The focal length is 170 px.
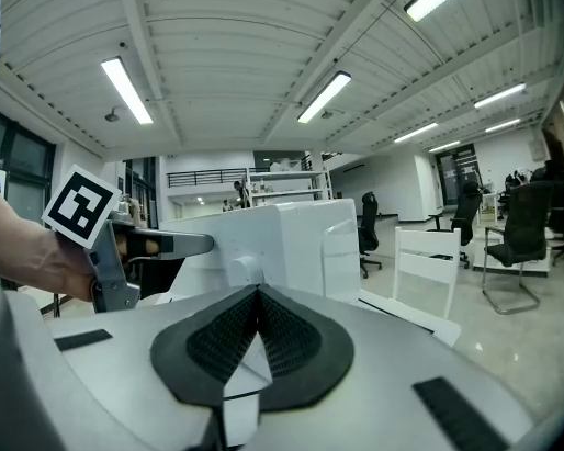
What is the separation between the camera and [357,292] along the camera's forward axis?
14.58 inches

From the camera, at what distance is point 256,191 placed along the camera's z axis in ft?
10.449

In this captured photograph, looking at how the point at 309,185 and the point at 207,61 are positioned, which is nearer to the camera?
the point at 207,61

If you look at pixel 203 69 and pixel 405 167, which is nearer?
pixel 203 69

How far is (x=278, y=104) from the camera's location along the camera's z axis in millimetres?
2438

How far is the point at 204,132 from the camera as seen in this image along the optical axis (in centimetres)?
285.8

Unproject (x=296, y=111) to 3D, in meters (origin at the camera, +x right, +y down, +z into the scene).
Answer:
(0.328, -2.097, 2.661)

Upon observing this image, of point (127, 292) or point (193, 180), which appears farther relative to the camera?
point (193, 180)

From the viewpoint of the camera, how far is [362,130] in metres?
3.580

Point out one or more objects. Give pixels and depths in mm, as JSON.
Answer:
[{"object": "appliance", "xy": [289, 237], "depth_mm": 155}]

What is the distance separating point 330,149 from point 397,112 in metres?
1.940

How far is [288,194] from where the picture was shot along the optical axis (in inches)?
137.14

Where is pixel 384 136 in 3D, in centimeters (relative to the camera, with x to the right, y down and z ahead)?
(301.9, -243.2, 403.7)

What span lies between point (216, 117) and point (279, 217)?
10.665 ft

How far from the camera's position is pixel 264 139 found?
3410 mm

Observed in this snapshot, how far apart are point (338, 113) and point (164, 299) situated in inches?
136.40

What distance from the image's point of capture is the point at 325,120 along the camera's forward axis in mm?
3120

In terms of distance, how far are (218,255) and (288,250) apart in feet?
0.356
